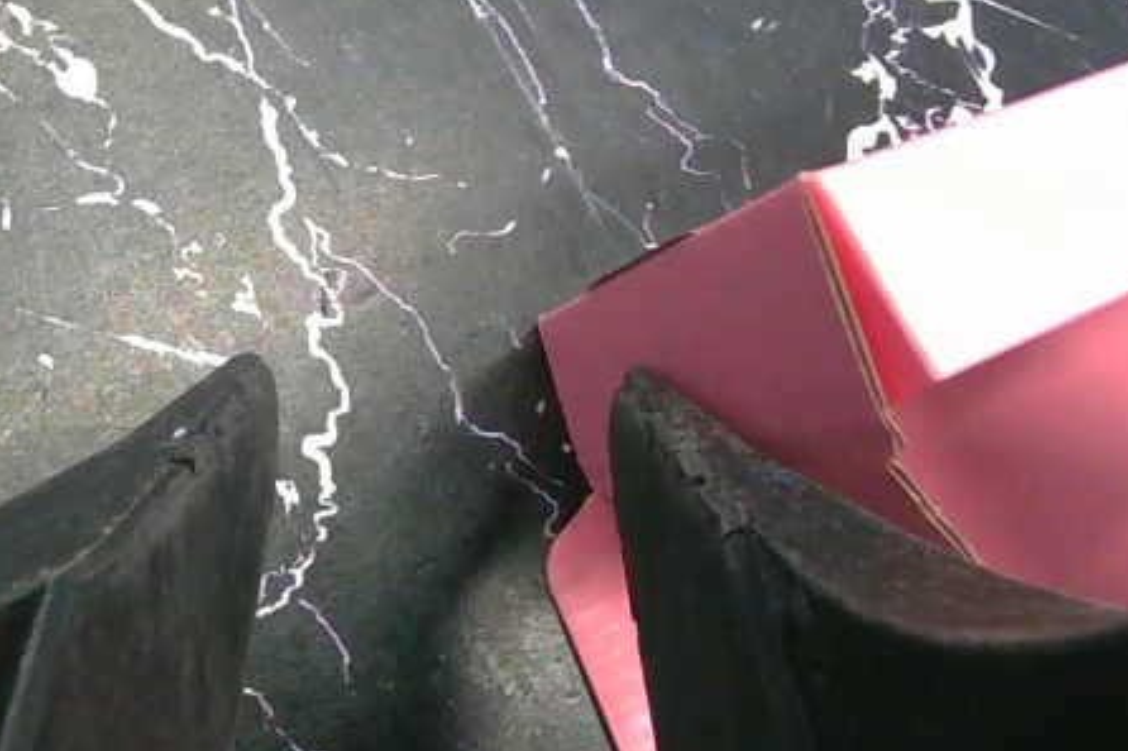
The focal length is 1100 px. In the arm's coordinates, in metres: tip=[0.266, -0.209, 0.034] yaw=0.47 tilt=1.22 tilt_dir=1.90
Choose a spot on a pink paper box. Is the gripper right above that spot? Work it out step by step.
Pink paper box: at (949, 324)
Where the gripper would land: (394, 416)
Gap right in the picture ≈ 0.029 m
Gap up in the picture ≈ -0.003 m
Picture right, in the arm's axes = (cos(yaw), sin(yaw)) = (cos(0.47), sin(0.47)) = (0.892, 0.453)
Picture up, in the arm's axes = (-sin(yaw), cos(yaw)) = (-0.453, 0.892)
Move = gap right × picture right + gap up × picture up = 0.029 × (0.892, 0.453) + (-0.003) × (-0.453, 0.892) = (0.027, 0.010) m
New position = tip + move = (0.266, -0.209) + (0.027, 0.010) = (0.293, -0.199) m
Length of the move = √(0.027² + 0.010²) = 0.029 m
Lined up (within 0.02 m)? 0.029 ≥ 0.02, so no
